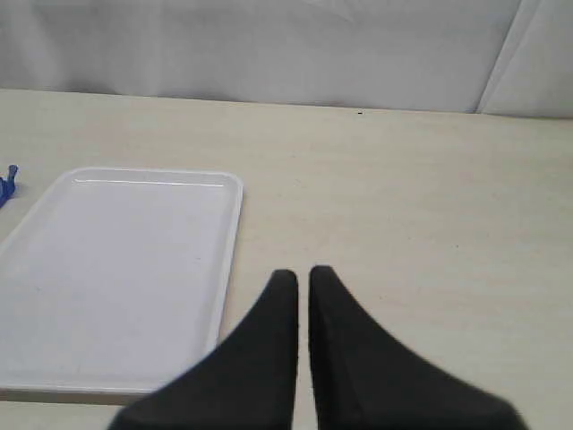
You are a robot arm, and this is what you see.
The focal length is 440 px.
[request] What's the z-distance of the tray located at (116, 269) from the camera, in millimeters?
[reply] 377 millimeters
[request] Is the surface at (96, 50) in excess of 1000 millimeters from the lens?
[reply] No
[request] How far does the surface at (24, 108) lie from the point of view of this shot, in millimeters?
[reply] 606 millimeters
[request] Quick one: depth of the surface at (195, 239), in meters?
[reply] 0.410 meters
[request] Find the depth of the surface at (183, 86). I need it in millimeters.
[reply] 634 millimeters
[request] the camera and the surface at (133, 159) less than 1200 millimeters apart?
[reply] Yes
